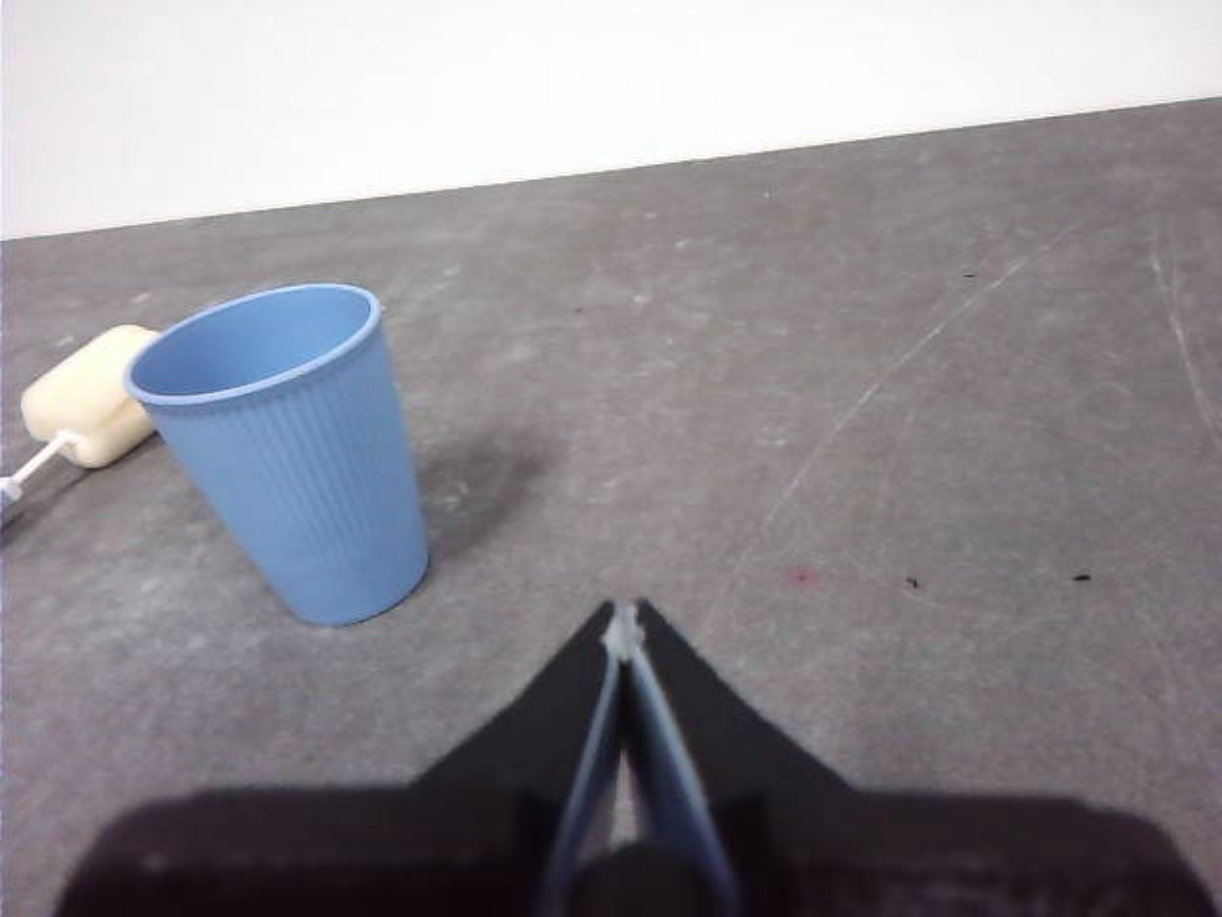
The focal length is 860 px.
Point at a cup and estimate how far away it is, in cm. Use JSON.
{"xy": [264, 390], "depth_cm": 25.3}
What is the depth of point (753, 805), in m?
0.064
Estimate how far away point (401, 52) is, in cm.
71.7
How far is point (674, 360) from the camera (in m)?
0.447
